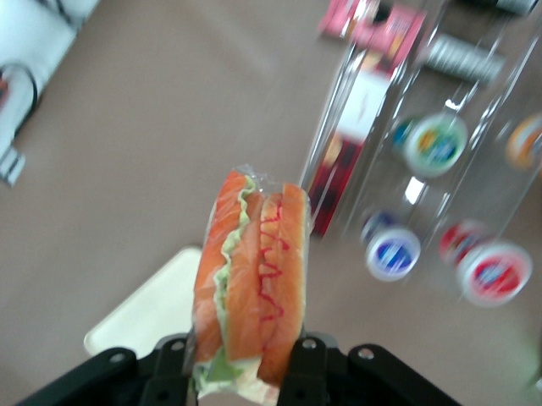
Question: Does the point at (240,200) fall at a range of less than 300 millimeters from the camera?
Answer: yes

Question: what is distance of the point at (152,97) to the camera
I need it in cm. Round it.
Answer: around 54 centimeters

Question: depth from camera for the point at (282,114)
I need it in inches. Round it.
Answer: around 20 inches

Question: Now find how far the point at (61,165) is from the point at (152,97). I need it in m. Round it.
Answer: around 0.23 meters

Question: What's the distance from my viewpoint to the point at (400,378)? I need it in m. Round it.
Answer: around 0.09 meters

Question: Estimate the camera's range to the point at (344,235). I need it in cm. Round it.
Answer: around 56 centimeters

